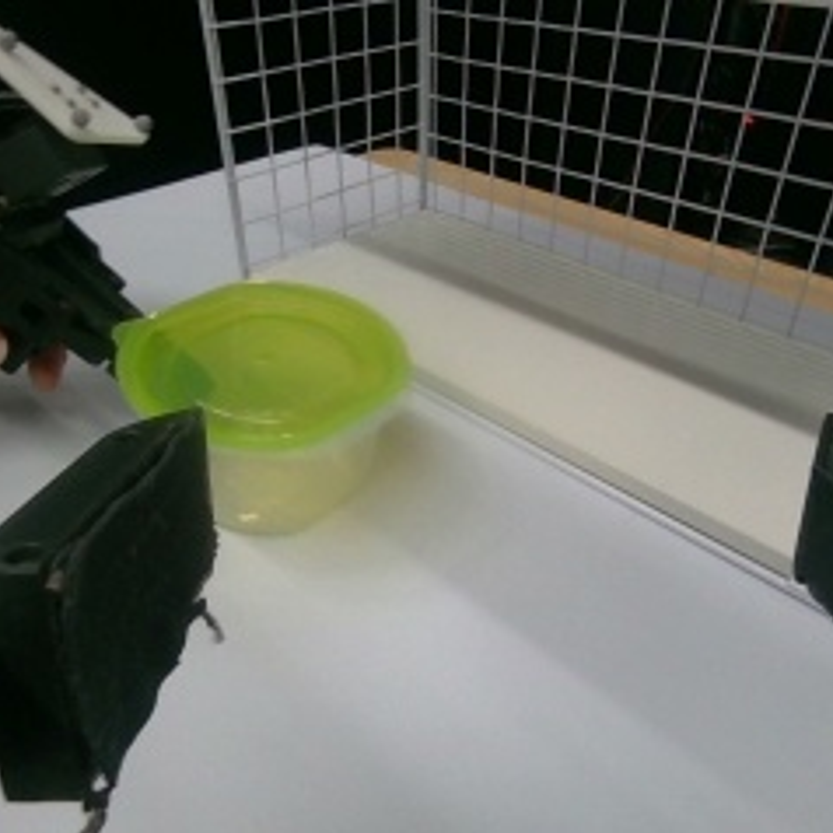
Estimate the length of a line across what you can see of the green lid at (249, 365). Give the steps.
Physical size ≈ 11.6 cm
Edge pixels: (117, 365), (407, 365)
Size in the image = 407 − 117 = 290 px
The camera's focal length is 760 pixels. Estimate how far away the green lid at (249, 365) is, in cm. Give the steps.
Distance from the camera = focal length × physical size ÷ size in the image = 760 × 11.6 ÷ 290 = 30.4 cm
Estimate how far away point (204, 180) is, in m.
0.63
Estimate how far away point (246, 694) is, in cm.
24.0
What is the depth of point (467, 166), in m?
0.66
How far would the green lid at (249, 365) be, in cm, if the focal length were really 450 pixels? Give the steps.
Distance from the camera = focal length × physical size ÷ size in the image = 450 × 11.6 ÷ 290 = 18.0 cm
